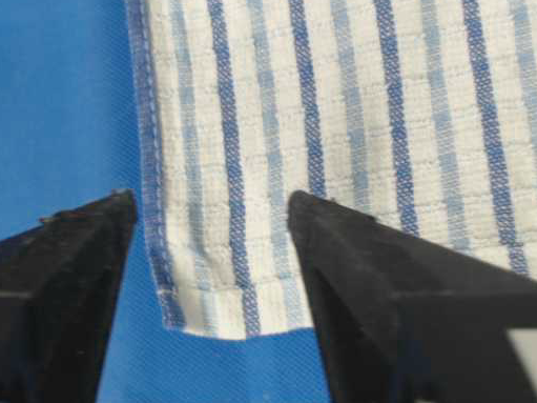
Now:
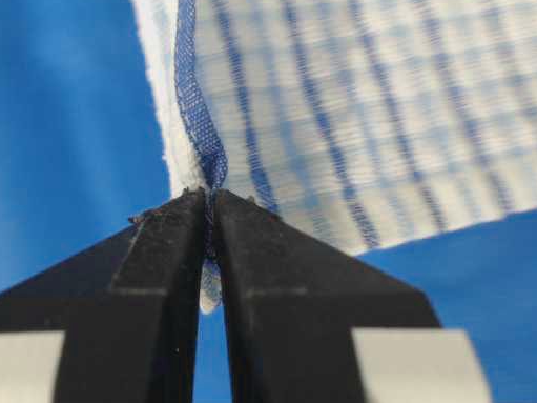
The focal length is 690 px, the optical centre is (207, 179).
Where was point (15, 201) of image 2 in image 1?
[126, 152]
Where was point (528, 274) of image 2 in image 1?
out of view
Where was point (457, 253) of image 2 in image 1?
out of view
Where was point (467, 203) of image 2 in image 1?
out of view
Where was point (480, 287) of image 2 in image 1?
out of view
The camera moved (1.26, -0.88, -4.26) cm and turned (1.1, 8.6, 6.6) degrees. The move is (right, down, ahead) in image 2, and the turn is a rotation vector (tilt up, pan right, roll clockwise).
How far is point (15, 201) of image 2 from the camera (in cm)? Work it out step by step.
Match in image 1: (126, 152)
Lens distortion: small
Without the rotation = (126, 152) rotated by (-1.1, -8.6, -6.6) degrees = (17, 180)
Parallax in y = 180 − 201 = -21 px
Pixels from centre = 180 − 179 = 1 px
Depth = (focal length × move down − pixels from centre × move ahead) ÷ parallax = (690 × (-0.88) − 1 × (-4.26)) ÷ (-21) = (-607.2 − (-4.26)) ÷ (-21) = -602.94 ÷ (-21) = 28.7 cm
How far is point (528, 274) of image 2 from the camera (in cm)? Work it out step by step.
Match in image 1: out of view, so can't triangulate
Depth by eye ≈ 26.0 cm
